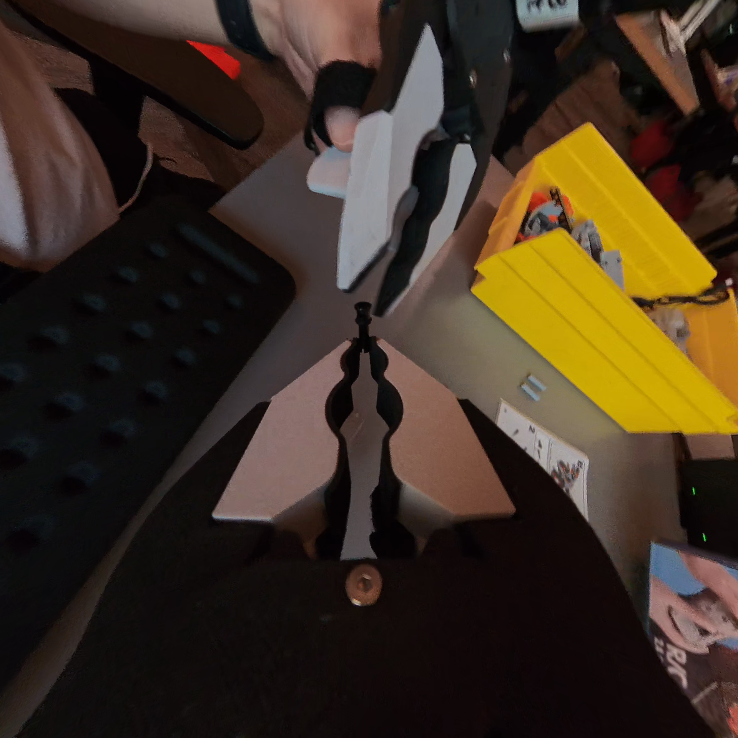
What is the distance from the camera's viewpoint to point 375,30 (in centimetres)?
14.8

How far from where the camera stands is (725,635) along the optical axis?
8.92 inches

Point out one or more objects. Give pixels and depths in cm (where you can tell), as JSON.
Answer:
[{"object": "black perforated chair seat", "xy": [120, 339], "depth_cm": 15.1}, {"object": "small black pin", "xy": [362, 319], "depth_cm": 13.6}, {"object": "small printed sheet", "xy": [547, 459]}]

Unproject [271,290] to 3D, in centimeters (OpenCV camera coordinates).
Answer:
(-6.2, -5.0, 19.9)

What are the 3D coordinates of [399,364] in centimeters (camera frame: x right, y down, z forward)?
(1.1, -0.1, 11.4)

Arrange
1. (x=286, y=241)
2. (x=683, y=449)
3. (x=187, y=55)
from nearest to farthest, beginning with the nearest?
(x=286, y=241) → (x=187, y=55) → (x=683, y=449)

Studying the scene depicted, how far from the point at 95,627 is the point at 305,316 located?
192mm

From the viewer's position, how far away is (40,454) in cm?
12.7

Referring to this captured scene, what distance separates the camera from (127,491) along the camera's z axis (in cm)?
13.8

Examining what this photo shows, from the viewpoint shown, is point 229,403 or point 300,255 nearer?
point 229,403

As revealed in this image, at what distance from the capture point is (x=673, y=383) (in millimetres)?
283

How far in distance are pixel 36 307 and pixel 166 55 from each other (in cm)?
37.7

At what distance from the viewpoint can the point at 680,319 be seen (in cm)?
37.3

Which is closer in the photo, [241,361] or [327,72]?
[327,72]

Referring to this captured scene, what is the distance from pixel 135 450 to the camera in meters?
0.142

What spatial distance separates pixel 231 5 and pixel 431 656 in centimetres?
31.0

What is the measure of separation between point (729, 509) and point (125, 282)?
0.597m

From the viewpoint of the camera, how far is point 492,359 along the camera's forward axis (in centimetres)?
30.1
